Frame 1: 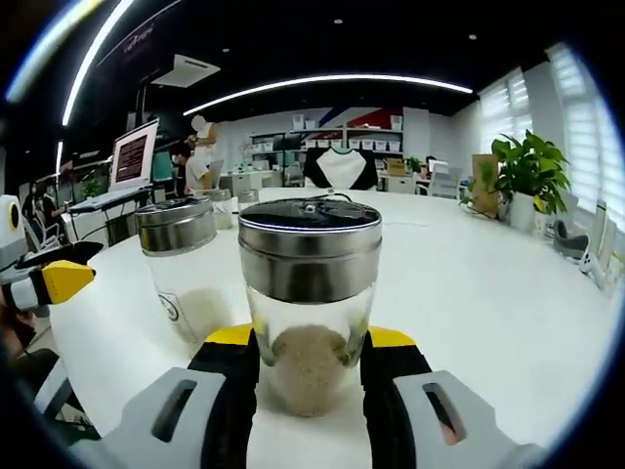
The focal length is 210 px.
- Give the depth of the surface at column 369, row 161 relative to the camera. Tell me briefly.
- Estimated at 1.24 m.
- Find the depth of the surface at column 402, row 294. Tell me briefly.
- Around 0.22 m.
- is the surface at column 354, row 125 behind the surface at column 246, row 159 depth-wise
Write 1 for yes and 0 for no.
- 0
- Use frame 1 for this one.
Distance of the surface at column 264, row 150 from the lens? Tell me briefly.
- Roughly 5.19 m.
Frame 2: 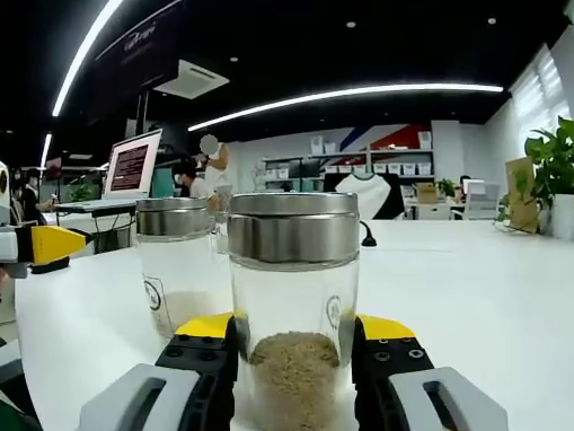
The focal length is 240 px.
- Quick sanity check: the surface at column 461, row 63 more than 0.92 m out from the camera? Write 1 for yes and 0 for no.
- 1
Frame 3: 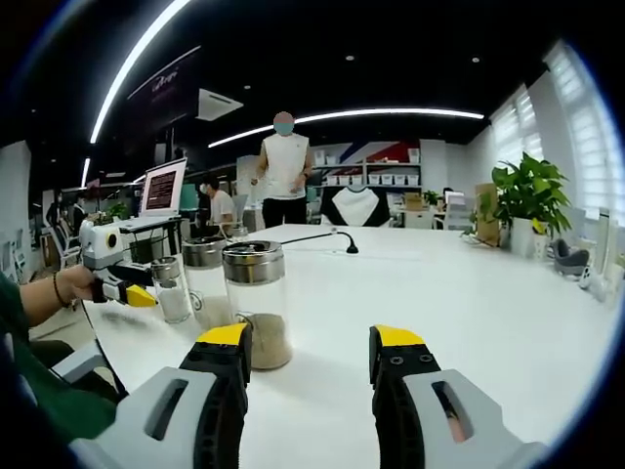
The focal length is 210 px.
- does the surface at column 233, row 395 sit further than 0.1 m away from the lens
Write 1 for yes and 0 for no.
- 0
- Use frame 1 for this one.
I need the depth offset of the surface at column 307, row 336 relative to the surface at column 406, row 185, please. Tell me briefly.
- Around -2.44 m, I think.
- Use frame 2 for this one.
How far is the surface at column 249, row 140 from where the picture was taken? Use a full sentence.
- The camera is 5.82 m from the surface at column 249, row 140.
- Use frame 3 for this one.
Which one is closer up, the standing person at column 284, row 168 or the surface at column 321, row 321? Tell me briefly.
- The surface at column 321, row 321 is the nearer one.
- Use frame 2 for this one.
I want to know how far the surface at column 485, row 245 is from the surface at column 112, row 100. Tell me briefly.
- Straight line: 1.28 m.
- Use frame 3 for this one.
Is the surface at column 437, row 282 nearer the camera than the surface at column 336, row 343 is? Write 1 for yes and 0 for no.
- 0
